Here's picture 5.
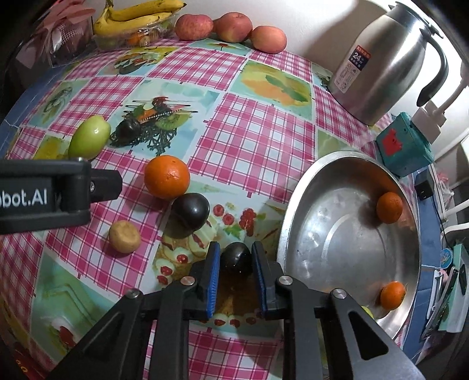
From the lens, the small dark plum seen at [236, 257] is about 4.6 inches away.
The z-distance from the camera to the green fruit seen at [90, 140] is 4.7 inches.
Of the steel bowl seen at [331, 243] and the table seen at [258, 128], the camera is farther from the table.
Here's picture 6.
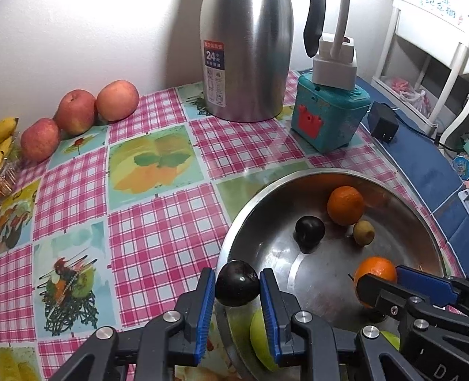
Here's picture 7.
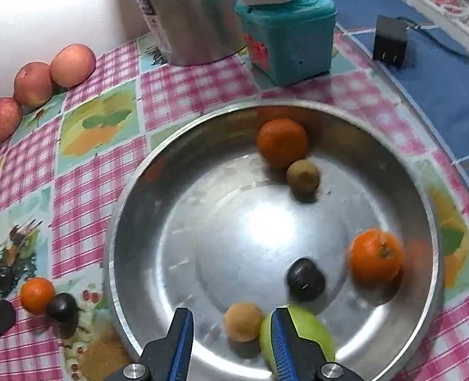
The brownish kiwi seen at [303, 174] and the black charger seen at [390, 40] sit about 8.3 inches from each other.
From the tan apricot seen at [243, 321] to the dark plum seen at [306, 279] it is 1.9 inches.
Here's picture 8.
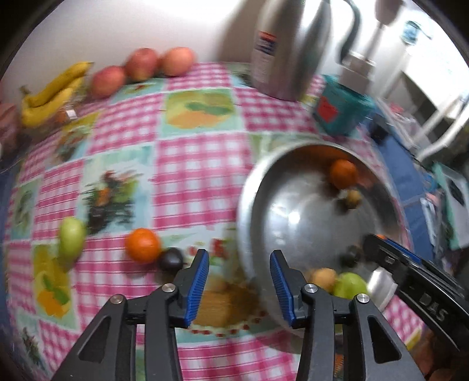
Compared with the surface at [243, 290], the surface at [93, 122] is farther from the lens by 2.2 inches.
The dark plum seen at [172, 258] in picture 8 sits 5.9 inches from the camera.
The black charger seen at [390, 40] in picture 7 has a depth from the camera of 10.3 inches.
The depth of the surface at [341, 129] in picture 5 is 8.5 inches.
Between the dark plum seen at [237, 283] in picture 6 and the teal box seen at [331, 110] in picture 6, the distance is 8.2 inches.
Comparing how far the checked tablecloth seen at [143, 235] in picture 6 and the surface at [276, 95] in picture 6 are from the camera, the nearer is the checked tablecloth seen at [143, 235] in picture 6.
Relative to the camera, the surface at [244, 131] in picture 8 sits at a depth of 9.3 inches.
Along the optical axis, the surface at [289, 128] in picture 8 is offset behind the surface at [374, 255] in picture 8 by 5.3 inches.
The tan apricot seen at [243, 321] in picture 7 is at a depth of 6.5 inches.
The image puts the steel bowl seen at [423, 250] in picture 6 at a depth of 6.8 inches.
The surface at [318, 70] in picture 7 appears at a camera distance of 11.4 inches.
